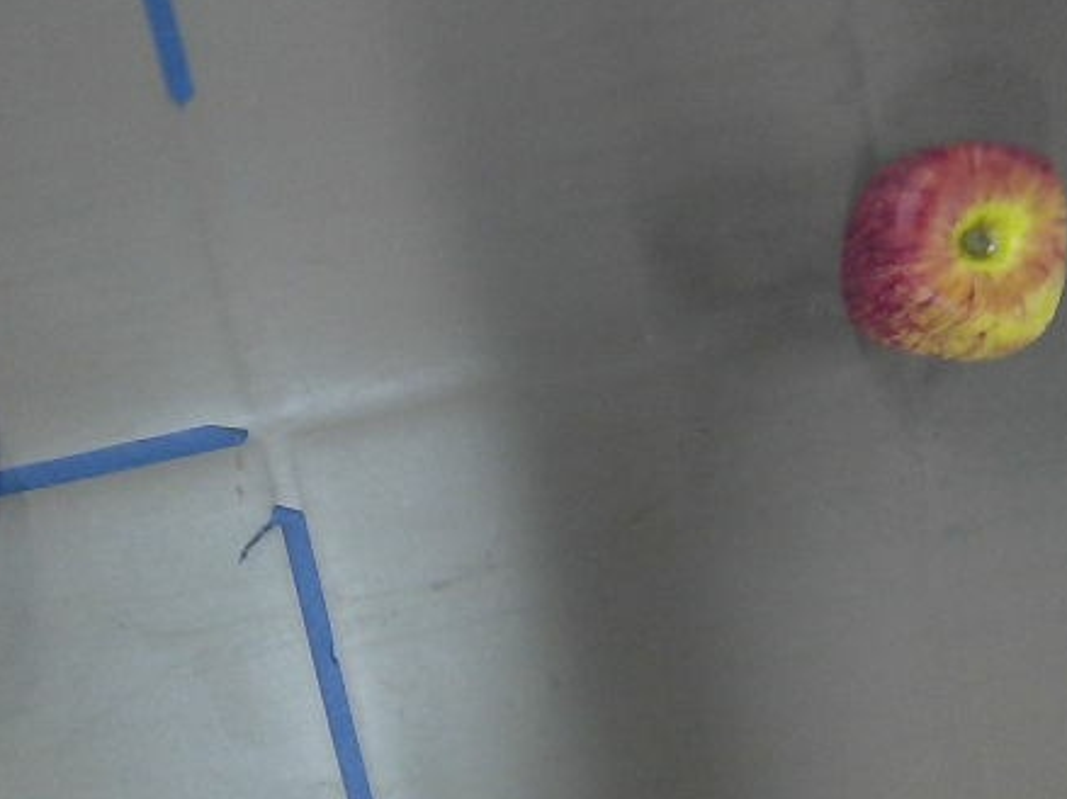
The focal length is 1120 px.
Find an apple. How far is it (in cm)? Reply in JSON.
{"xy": [958, 227], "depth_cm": 34.8}
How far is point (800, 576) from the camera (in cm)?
42.9
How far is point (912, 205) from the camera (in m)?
0.349
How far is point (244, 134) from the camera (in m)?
0.409
